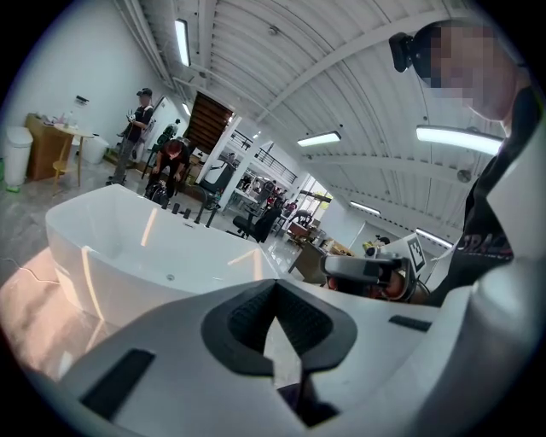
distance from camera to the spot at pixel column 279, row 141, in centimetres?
334.0
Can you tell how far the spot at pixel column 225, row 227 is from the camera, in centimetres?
259.0
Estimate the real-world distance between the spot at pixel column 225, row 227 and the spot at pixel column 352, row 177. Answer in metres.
3.433
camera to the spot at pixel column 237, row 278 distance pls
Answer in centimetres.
105.2
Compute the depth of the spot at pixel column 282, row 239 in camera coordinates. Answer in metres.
4.247
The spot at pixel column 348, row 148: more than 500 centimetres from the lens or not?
Nope.
